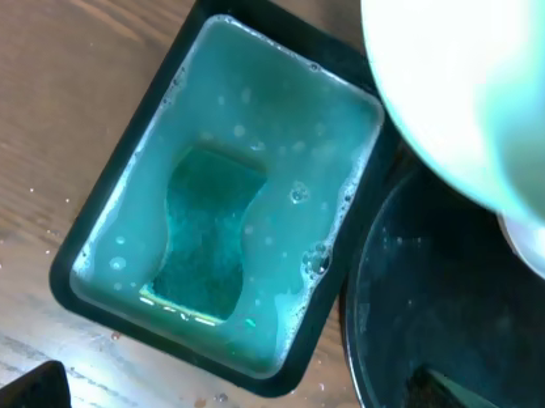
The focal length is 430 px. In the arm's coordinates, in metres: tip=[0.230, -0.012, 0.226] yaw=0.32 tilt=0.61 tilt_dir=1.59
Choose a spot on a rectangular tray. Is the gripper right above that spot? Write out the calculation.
Rectangular tray: at (131, 157)
Going straight down, the gripper lands at: (172, 318)
Offset right in the picture ≈ -0.034 m
Offset up in the picture ≈ 0.122 m
Picture right, in the arm's axes = (cos(yaw), sin(yaw)) = (cos(0.32), sin(0.32)) = (0.949, 0.315)
Picture up, in the arm's axes = (-sin(yaw), cos(yaw)) = (-0.315, 0.949)
Move = offset right · picture right + offset up · picture up = -0.034 · (0.949, 0.315) + 0.122 · (-0.315, 0.949) = (-0.071, 0.105) m
New position = tip + move = (0.230, -0.012) + (-0.071, 0.105) = (0.159, 0.093) m
Length of the move = √((-0.071)² + 0.105²) = 0.127 m
Lined up (within 0.02 m)? 0.127 ≥ 0.02, so no
